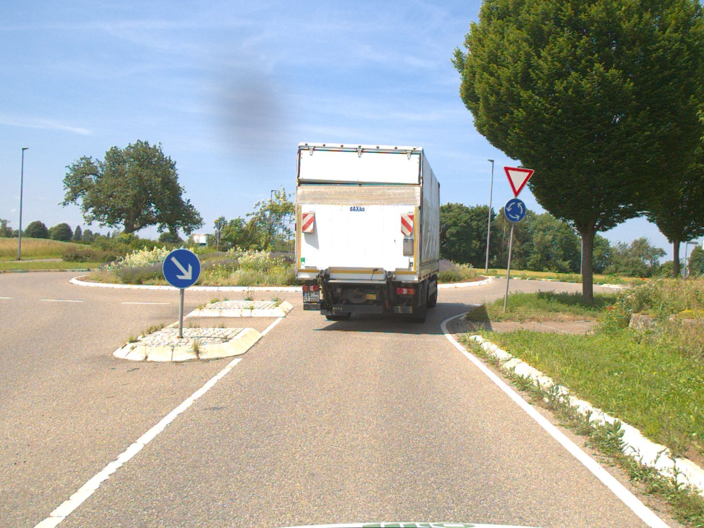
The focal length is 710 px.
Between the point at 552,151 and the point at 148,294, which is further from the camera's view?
the point at 148,294

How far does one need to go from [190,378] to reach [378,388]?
246cm

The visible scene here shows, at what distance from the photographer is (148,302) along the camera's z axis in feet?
73.3

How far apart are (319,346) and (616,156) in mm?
11398

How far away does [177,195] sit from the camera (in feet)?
255

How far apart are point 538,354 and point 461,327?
5945 mm

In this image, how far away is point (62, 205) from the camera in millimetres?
75949

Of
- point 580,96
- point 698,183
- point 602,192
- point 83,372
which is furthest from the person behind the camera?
point 698,183

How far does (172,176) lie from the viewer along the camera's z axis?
77.6 metres

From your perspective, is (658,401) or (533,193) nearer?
(658,401)

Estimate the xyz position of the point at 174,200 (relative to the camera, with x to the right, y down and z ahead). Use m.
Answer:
(-19.27, -6.54, 78.11)

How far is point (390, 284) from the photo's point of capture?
52.5 feet

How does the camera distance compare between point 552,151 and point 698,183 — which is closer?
point 552,151

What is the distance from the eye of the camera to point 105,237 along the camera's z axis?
204 feet

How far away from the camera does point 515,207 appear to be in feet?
60.2

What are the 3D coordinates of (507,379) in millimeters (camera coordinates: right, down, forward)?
(1960, 1396, 8902)

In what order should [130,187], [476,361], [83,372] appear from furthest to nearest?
[130,187] → [476,361] → [83,372]

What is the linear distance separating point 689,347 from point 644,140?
962 centimetres

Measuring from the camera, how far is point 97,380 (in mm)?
8807

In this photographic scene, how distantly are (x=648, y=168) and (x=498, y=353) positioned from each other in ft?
33.0

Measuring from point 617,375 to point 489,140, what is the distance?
12769 millimetres

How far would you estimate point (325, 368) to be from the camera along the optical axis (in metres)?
9.58

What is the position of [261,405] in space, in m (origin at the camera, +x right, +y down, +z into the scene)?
(-0.93, 1.38, 7.32)
